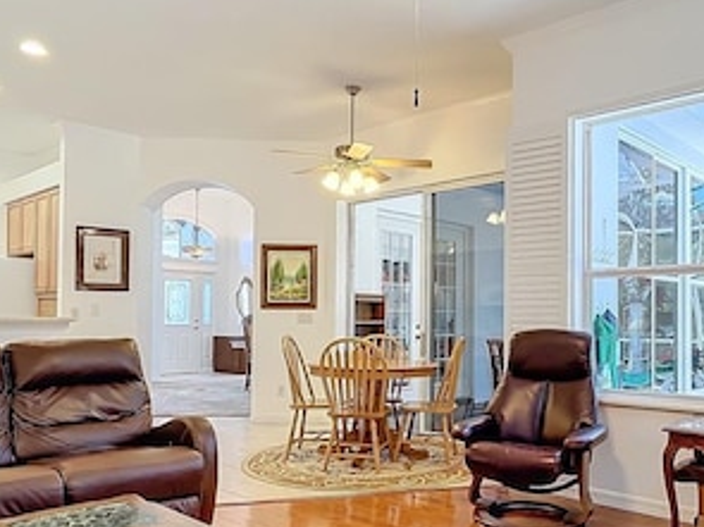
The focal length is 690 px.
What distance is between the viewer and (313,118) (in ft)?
22.1

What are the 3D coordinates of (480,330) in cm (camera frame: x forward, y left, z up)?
(654, -128, -66)

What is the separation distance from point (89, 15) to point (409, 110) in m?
2.72

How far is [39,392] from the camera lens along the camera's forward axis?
3.60m

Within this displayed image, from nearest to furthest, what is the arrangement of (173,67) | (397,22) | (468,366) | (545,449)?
(545,449) → (397,22) → (173,67) → (468,366)

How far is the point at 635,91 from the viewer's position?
3926mm

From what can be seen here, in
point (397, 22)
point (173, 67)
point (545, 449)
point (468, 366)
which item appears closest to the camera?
point (545, 449)

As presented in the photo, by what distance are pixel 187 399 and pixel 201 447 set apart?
5.67m

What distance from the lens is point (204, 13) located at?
178 inches

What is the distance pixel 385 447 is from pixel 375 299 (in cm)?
226

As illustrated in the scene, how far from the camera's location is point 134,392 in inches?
150

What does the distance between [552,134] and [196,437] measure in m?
2.77

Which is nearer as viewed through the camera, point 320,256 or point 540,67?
point 540,67

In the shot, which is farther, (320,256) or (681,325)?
(320,256)

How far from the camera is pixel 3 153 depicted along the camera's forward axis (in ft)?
28.2

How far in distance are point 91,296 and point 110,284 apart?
203 mm

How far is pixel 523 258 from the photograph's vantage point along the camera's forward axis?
4407 mm

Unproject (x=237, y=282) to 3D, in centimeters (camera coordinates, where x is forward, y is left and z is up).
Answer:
(1307, 199, -40)

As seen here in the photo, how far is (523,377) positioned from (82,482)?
2372mm

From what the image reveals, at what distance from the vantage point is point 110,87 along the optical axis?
19.8 ft

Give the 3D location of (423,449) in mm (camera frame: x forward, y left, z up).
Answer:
(5609, -621, -1563)

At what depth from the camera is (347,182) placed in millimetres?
5859

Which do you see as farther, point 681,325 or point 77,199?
point 77,199
